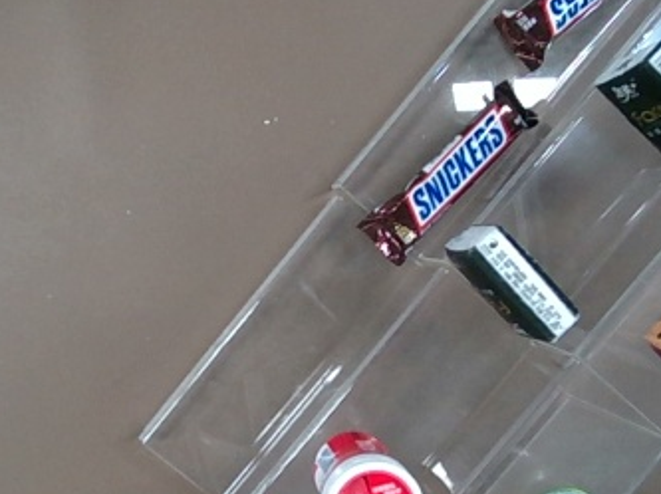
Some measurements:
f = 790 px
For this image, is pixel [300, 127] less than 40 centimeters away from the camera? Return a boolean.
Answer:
False
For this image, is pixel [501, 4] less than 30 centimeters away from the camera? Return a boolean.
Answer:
False
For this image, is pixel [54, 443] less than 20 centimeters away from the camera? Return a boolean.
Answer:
False
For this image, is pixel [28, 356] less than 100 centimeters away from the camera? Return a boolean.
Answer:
True
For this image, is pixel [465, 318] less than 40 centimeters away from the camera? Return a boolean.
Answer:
False
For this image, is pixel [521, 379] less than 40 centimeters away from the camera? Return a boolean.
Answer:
False
